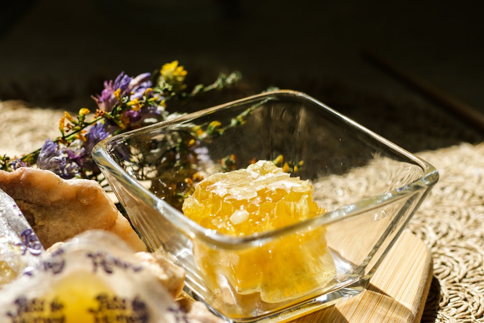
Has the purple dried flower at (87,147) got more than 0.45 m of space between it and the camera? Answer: Nope.
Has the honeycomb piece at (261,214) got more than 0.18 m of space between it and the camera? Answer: Yep.
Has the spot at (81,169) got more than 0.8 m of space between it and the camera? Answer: Nope.
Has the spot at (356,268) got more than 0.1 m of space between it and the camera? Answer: Yep.
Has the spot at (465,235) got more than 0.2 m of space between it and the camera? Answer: Yep.
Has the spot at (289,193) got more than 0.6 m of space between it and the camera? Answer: Nope.
